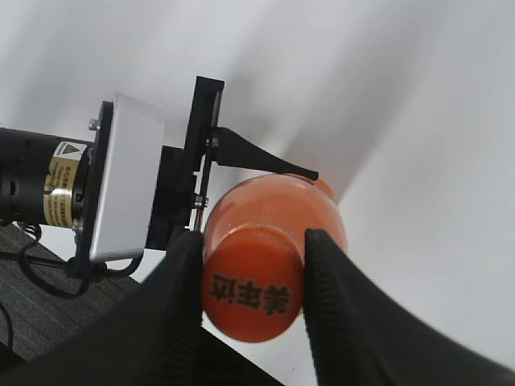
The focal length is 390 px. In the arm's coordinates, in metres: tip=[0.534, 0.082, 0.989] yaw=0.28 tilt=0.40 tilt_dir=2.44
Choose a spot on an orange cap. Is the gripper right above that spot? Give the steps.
Orange cap: at (253, 277)
Spot straight below the gripper: (255, 260)
Gap right in the image ~ 0.002 m
Gap up in the image ~ 0.001 m
Image right, in the arm's axes = (cos(yaw), sin(yaw)) = (cos(0.28), sin(0.28)) = (0.961, 0.276)
Image up, in the arm's axes = (-sin(yaw), cos(yaw)) = (-0.276, 0.961)
Move = gap right * image right + gap up * image up = 0.002 * (0.961, 0.276) + 0.001 * (-0.276, 0.961) = (0.002, 0.002) m
Goal = tip + move = (0.534, 0.082) + (0.002, 0.002) = (0.536, 0.084) m
Distance to move = sqrt(0.002**2 + 0.002**2) = 0.003 m
Lined up (within 0.02 m)? 0.003 < 0.02, so yes
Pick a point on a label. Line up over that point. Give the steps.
Label: at (68, 153)
Spot straight below the gripper: (255, 260)
Gap right in the image ~ -0.130 m
Gap up in the image ~ 0.029 m
Image right, in the arm's axes = (cos(yaw), sin(yaw)) = (cos(0.28), sin(0.28)) = (0.961, 0.276)
Image up, in the arm's axes = (-sin(yaw), cos(yaw)) = (-0.276, 0.961)
Move = gap right * image right + gap up * image up = -0.130 * (0.961, 0.276) + 0.029 * (-0.276, 0.961) = (-0.133, -0.008) m
Goal = tip + move = (0.534, 0.082) + (-0.133, -0.008) = (0.401, 0.074) m
Distance to move = sqrt((-0.133)**2 + (-0.008)**2) = 0.133 m
Lined up before moving (within 0.02 m)? 0.133 >= 0.02, so no
